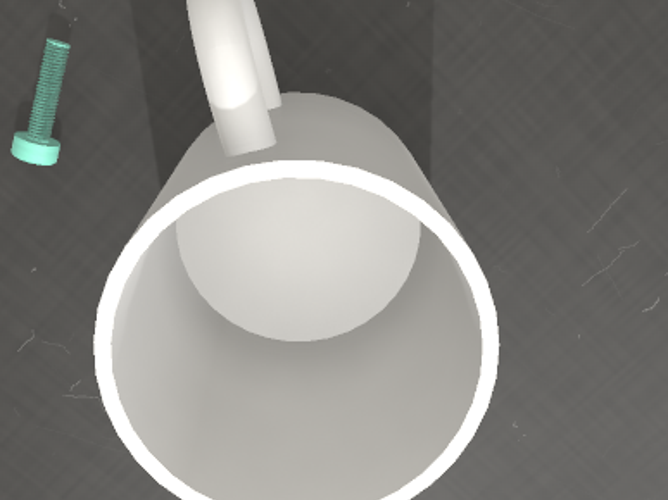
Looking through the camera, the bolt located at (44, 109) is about 226mm away.
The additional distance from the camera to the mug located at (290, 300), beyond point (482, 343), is 88mm.
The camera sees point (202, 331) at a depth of 228mm.
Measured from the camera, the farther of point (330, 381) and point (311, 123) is point (330, 381).
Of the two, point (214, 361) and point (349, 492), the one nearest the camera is point (349, 492).
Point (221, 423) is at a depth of 194mm.
